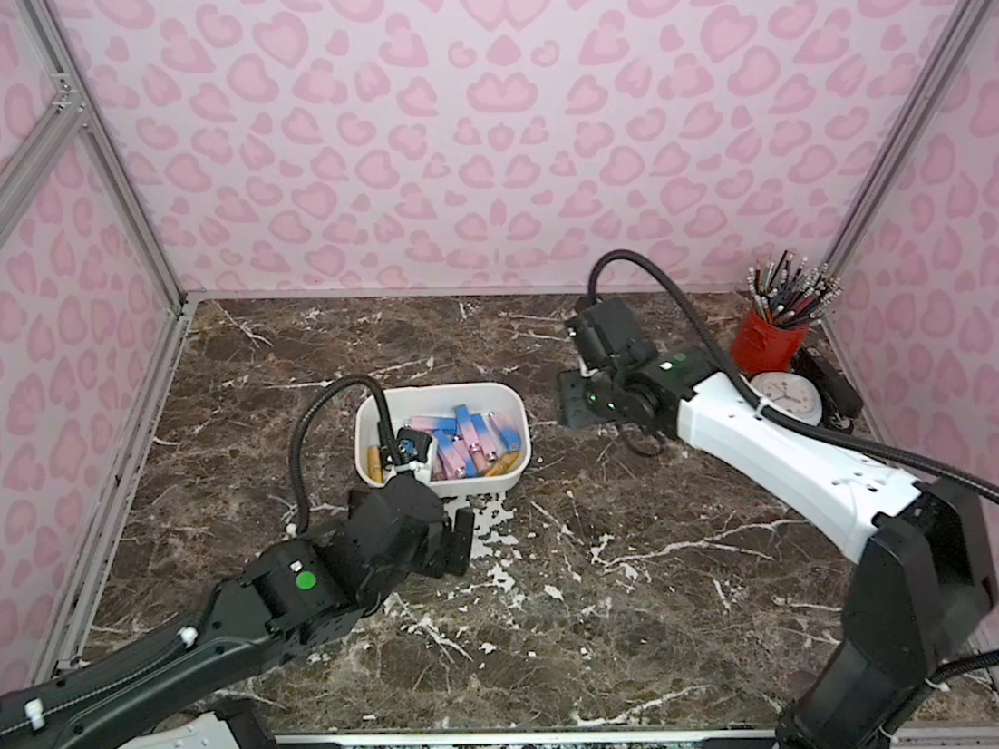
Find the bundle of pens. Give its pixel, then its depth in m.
(787, 292), 1.047 m
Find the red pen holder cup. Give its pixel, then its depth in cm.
(760, 346), 105.5 cm
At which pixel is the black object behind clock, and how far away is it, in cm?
(838, 397), 103.1 cm
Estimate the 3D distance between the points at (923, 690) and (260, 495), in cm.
80.0
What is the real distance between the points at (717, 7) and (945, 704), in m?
0.91
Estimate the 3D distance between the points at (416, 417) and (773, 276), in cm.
60.5
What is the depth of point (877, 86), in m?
0.98
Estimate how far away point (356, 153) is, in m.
1.07
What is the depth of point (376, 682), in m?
0.82
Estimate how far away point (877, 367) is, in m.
1.15
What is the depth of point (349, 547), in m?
0.58
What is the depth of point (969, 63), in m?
0.91
